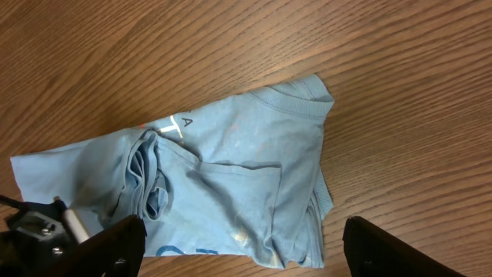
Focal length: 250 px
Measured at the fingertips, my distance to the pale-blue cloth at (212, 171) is 205 millimetres.
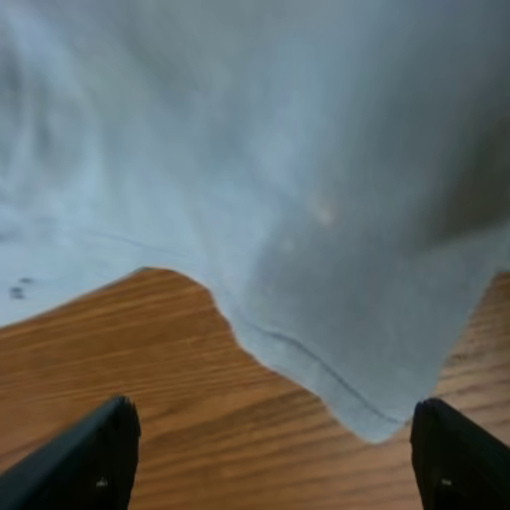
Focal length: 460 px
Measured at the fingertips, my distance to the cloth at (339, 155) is 88 millimetres.
